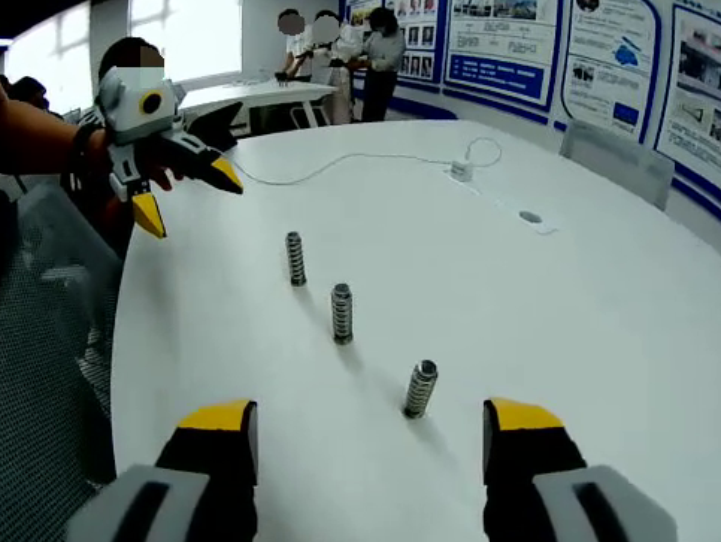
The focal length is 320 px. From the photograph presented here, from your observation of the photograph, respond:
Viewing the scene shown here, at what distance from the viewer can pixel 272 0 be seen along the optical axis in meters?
3.13

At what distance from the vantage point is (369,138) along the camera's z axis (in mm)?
793

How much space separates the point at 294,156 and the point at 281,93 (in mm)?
1635

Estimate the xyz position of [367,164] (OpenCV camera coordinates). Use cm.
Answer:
(1.4, -21.5, 61.7)

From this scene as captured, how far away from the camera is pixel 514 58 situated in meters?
1.79

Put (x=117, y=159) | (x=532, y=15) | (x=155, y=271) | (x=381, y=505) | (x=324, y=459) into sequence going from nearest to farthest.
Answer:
1. (x=381, y=505)
2. (x=324, y=459)
3. (x=117, y=159)
4. (x=155, y=271)
5. (x=532, y=15)

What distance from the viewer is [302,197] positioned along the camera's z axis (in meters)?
0.49

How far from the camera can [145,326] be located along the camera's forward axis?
0.26 meters

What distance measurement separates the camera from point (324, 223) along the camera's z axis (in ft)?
1.39

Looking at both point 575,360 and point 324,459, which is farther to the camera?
point 575,360

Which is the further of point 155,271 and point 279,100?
point 279,100

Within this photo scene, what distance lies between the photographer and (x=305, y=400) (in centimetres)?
21.7

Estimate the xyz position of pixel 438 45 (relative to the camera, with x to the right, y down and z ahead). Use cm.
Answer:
(73.5, -216.8, 240.7)

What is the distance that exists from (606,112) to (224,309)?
2.24 meters

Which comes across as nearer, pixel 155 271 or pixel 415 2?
pixel 155 271

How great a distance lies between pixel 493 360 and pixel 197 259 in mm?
341

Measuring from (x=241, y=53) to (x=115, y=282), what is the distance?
182.04 inches

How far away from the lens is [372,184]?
20.95 inches

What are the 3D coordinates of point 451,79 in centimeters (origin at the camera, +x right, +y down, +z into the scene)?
(84.1, -177.8, 246.4)

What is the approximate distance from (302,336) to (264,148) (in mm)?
602

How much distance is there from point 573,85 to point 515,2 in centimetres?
83.3

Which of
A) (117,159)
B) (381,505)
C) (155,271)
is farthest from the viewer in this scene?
(155,271)

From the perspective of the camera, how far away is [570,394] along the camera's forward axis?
21.1 cm
